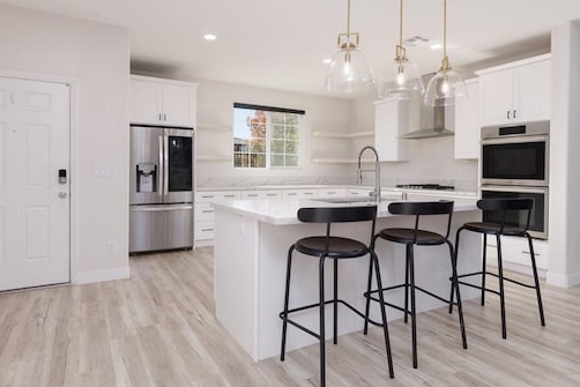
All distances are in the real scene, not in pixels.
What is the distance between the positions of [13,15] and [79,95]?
83 centimetres

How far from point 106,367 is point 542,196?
4093 mm

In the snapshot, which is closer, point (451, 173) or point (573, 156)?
point (573, 156)

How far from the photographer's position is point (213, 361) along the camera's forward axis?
2236mm

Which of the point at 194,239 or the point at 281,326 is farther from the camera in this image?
the point at 194,239

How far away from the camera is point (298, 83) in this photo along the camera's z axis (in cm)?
609

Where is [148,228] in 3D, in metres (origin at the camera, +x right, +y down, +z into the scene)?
(-1.83, 0.44, 4.82)

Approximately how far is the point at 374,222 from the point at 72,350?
2.07 meters

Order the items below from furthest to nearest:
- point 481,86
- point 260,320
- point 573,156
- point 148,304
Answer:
point 481,86 > point 573,156 > point 148,304 > point 260,320

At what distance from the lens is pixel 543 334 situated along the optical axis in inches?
105

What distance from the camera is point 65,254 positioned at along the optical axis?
3.56 meters

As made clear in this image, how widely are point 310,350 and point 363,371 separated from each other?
367 mm

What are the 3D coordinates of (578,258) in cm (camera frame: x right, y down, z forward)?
(287, 64, 383)

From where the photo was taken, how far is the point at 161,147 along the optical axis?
15.9 ft

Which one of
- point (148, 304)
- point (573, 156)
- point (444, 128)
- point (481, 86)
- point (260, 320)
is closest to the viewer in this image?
point (260, 320)

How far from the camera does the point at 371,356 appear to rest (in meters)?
2.33

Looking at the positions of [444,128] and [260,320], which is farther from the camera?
[444,128]

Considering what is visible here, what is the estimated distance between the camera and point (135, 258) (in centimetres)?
471

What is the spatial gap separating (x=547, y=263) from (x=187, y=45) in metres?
4.52

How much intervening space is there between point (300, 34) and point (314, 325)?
2915 millimetres

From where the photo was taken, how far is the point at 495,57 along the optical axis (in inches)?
185

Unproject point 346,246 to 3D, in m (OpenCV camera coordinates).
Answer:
(0.31, 0.29, 2.11)

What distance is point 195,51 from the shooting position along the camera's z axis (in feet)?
14.7
